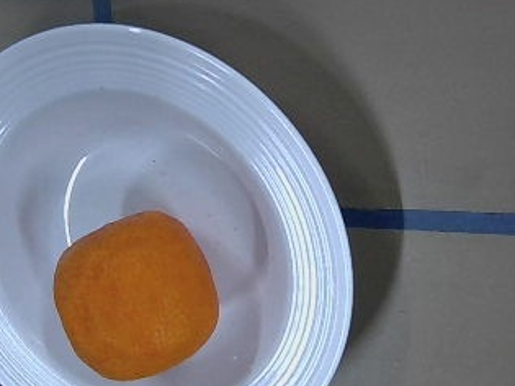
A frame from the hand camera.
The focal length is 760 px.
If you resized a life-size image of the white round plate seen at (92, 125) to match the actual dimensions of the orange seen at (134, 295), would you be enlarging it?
no
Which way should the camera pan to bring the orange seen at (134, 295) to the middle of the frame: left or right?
left
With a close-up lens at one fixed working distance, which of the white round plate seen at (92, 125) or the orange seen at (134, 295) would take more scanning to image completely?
the white round plate
